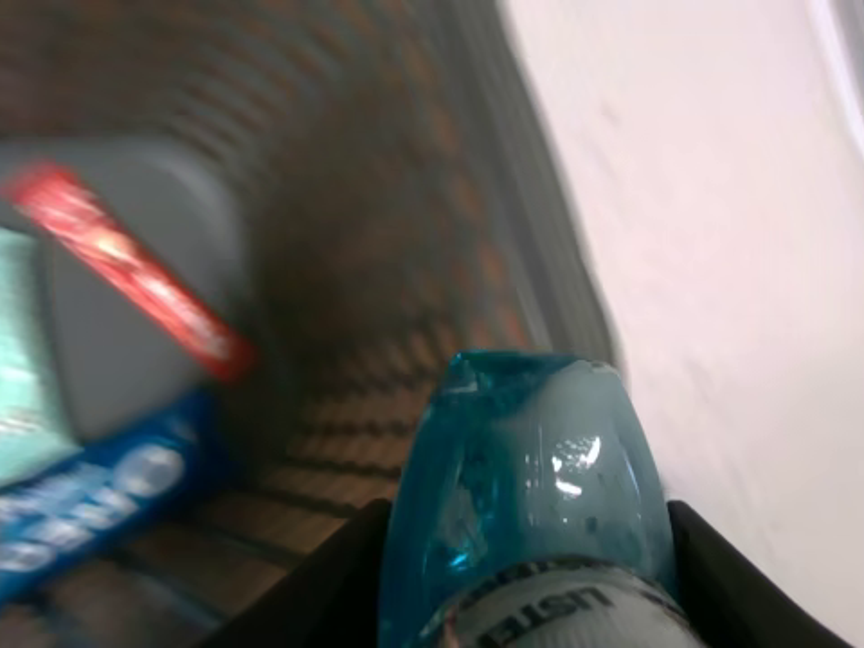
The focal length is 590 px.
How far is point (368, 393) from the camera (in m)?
0.374
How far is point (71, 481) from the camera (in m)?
0.300
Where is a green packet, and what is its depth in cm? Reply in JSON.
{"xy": [2, 422], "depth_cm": 29.1}
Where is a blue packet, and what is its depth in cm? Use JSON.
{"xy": [22, 531], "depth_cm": 28.5}
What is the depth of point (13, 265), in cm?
30.5
